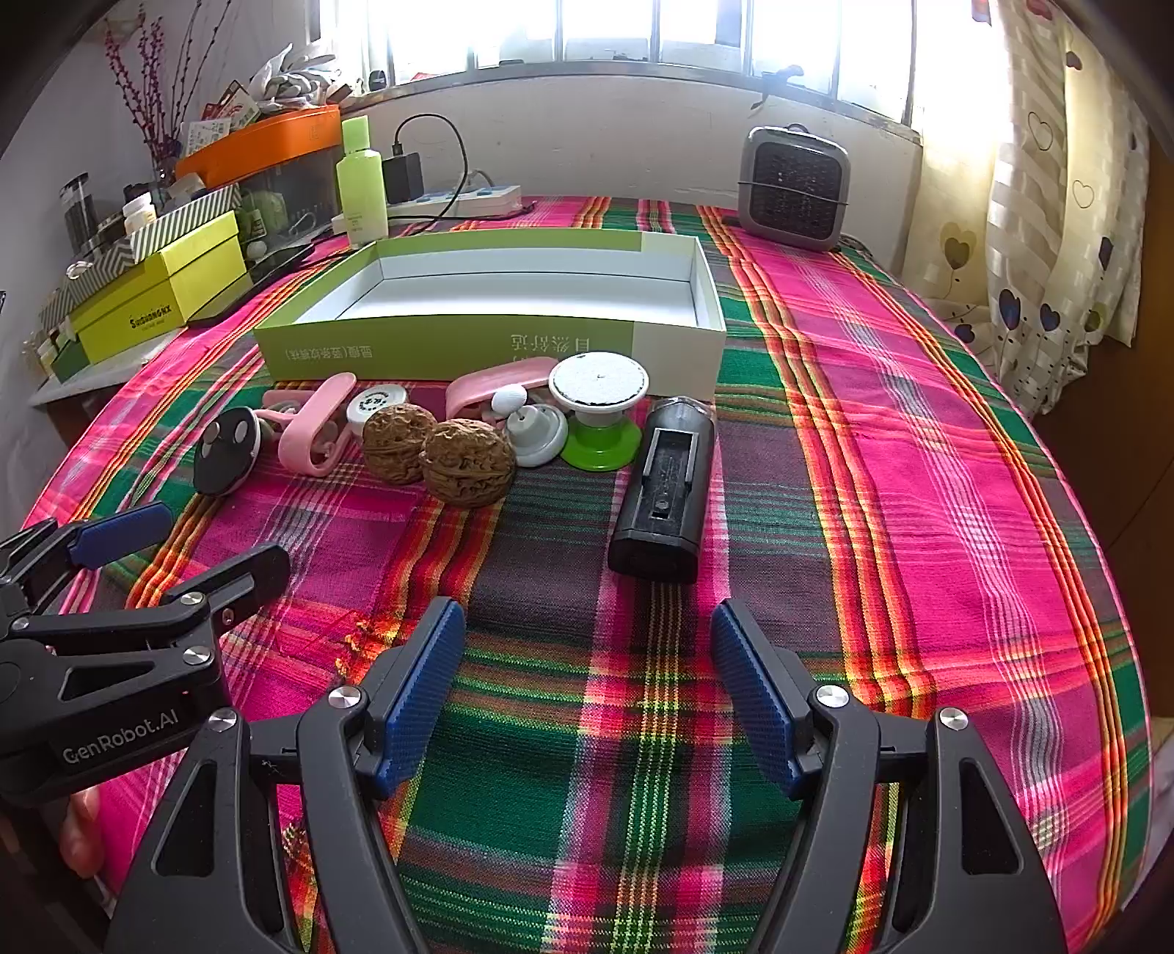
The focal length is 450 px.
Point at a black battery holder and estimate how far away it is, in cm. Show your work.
Pixel: (665, 492)
Endpoints: (628, 483), (707, 494)
Size in the image = √((707 - 628)² + (494 - 483)²) = 80 px
Real size ≈ 2.4 cm
Distance from the camera = focal length × real size / size in the image = 450 × 2.4 / 80 = 13.5 cm
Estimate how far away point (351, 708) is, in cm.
6.7
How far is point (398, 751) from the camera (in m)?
0.066
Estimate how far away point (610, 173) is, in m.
0.556
